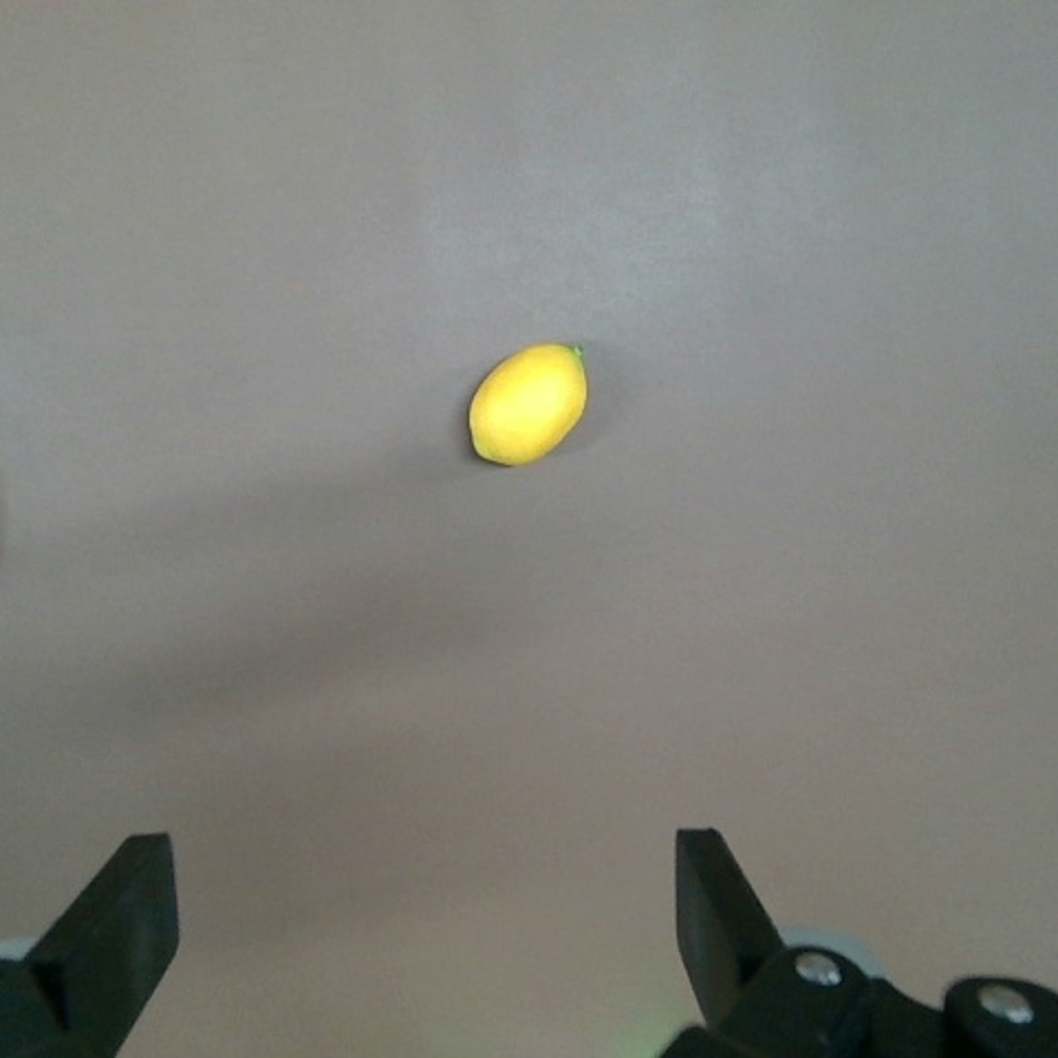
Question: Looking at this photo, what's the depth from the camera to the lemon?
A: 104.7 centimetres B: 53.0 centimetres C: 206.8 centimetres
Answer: B

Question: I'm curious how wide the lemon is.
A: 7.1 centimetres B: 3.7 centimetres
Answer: A

